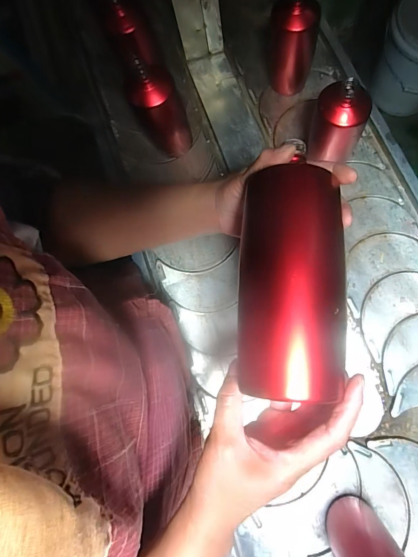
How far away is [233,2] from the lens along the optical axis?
0.688 m

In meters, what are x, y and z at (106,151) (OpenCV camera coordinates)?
(-0.195, -0.251, 0.651)

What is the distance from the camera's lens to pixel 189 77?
2.111ft

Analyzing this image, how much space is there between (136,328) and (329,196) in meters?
0.258

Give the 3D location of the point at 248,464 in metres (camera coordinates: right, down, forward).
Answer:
(0.030, 0.124, 0.252)

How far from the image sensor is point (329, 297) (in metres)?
0.316

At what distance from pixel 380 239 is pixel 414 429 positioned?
311mm

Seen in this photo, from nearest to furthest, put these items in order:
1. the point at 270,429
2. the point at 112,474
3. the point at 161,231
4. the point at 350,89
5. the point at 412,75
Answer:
the point at 112,474 < the point at 270,429 < the point at 161,231 < the point at 350,89 < the point at 412,75

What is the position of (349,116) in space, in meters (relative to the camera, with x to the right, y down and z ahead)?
(0.201, -0.232, 0.434)

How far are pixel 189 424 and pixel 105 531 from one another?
0.254 metres

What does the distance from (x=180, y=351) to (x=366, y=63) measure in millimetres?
1174

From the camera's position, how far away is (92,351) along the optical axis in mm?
267

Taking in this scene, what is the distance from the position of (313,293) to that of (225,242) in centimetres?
31.6

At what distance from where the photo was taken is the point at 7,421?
20.5 cm

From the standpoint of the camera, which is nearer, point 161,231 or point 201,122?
point 161,231

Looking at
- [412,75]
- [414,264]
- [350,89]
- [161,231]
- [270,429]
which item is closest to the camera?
[270,429]

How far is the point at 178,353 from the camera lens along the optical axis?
19.58 inches

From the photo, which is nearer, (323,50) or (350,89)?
(350,89)

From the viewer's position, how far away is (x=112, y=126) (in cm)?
66.2

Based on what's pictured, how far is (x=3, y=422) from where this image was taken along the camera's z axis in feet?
0.668

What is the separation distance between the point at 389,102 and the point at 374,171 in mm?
835

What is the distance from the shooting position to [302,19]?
453 mm

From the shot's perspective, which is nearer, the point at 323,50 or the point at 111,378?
the point at 111,378
